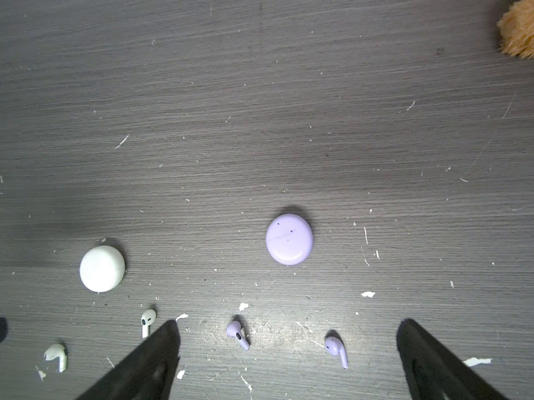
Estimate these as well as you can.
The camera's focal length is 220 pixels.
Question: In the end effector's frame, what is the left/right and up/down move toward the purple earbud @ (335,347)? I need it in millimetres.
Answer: 47 millimetres to the right; 135 millimetres down

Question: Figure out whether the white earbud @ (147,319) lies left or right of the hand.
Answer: left

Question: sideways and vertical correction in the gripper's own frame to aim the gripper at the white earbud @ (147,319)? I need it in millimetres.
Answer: 159 millimetres to the left; 137 millimetres down

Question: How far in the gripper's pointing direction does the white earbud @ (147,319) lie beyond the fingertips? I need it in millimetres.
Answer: 112 millimetres

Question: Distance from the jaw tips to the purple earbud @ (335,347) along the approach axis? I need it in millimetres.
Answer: 78 millimetres

